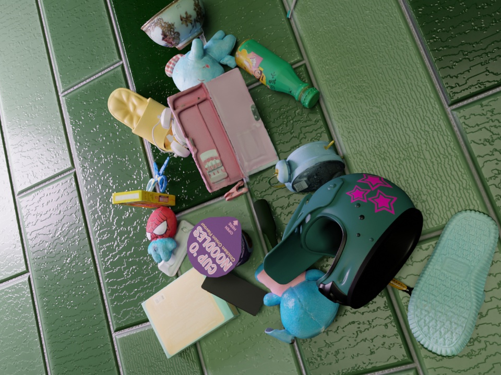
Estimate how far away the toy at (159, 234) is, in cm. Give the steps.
Endpoints: (160, 206), (160, 262)
True span ≈ 13.0 cm
Span in the image = 262 − 206 = 56 px
Focal length ≈ 480 px
Distance = focal length × true span / span in the image = 480 × 13.0 / 56 = 111.4 cm
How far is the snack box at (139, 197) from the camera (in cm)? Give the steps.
Endpoints: (112, 195), (175, 202)
True span ≈ 14.6 cm
Span in the image = √((175 − 112)² + (202 − 195)²) = 63 px
Distance = focal length × true span / span in the image = 480 × 14.6 / 63 = 111.2 cm
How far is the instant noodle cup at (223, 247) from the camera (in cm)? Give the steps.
Endpoints: (187, 246), (252, 246)
True span ≈ 13.9 cm
Span in the image = 252 − 187 = 65 px
Distance = focal length × true span / span in the image = 480 × 13.9 / 65 = 102.6 cm
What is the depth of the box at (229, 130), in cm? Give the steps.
Endpoints: (200, 84), (244, 181)
True span ≈ 23.8 cm
Span in the image = √((244 − 200)² + (181 − 84)²) = 107 px
Distance = focal length × true span / span in the image = 480 × 23.8 / 107 = 106.8 cm
